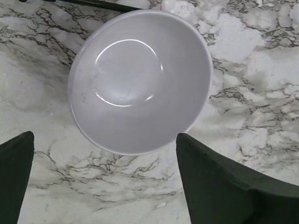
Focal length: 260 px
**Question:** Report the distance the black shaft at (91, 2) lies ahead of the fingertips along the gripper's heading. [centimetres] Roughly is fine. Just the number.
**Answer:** 11

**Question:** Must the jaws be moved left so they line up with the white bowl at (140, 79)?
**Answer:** nope

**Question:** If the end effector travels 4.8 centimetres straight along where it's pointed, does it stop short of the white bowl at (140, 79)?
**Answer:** yep

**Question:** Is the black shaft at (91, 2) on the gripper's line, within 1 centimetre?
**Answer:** nope

